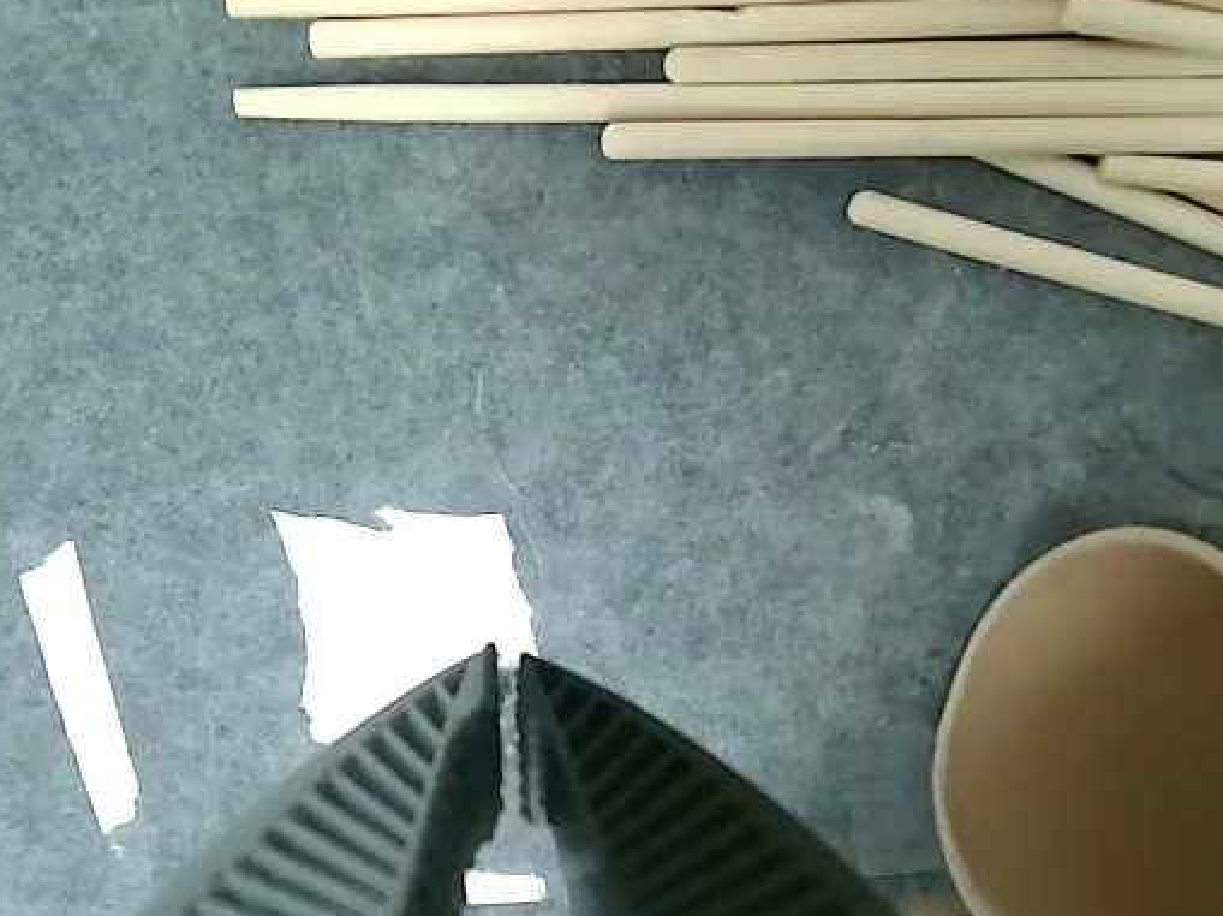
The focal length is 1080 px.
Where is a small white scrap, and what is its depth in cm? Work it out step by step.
Position in the image: (54, 592)
Opposite edges: (46, 559), (116, 827)
Size in the image = sqrt((116 - 46)**2 + (827 - 559)**2) = 277 px
Real size ~ 5.9 cm
Distance from the camera = focal length * real size / size in the image = 1080 * 5.9 / 277 = 23.0 cm
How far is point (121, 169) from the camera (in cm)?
18.5
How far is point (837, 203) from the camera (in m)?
0.18
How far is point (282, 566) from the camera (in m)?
0.21
